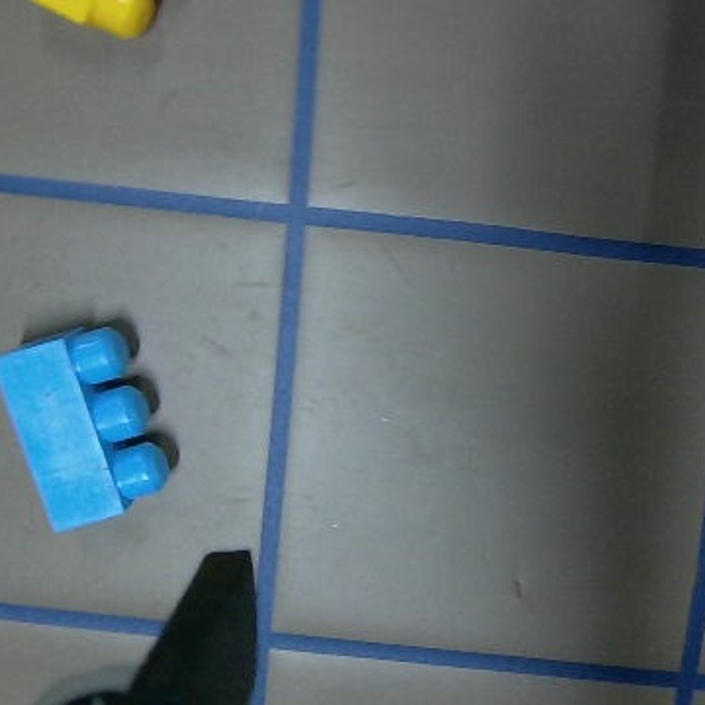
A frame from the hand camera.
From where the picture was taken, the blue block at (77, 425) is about 46 centimeters away.
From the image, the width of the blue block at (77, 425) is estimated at 6 centimeters.
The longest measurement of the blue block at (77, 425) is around 10 centimeters.
